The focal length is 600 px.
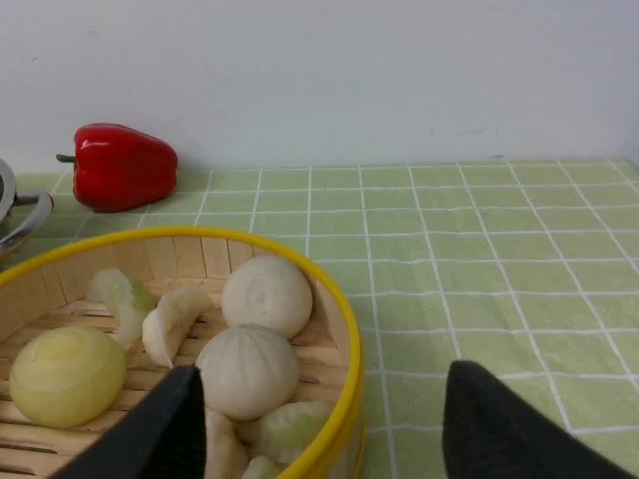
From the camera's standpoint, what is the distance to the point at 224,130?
1.913ft

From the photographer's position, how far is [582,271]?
0.444 m

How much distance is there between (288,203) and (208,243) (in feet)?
0.529

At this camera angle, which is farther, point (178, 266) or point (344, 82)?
point (344, 82)

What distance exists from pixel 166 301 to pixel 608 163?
0.454 meters

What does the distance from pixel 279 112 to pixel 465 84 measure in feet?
0.567

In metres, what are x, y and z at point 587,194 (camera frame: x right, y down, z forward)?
(0.235, -0.039, 0.541)

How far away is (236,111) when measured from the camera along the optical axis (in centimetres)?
57.2

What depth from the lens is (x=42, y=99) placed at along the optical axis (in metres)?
0.563

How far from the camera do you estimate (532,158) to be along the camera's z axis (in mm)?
604

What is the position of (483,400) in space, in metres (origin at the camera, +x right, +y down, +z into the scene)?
(0.026, 0.026, 0.097)

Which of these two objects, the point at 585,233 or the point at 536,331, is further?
the point at 585,233

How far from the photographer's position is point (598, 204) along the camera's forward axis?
0.526m

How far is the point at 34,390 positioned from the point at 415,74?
414 mm

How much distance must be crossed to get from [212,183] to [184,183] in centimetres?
2.8

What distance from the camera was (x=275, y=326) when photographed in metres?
0.324

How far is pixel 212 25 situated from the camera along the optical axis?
527 mm

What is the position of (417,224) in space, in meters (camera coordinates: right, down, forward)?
(0.082, -0.012, 0.505)

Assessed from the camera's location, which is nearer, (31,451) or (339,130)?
(31,451)

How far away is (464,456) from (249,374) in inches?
7.28

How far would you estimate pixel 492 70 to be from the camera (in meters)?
0.553

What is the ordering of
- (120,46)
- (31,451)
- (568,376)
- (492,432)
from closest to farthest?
(492,432)
(31,451)
(568,376)
(120,46)

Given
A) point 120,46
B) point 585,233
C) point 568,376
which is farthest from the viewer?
point 120,46
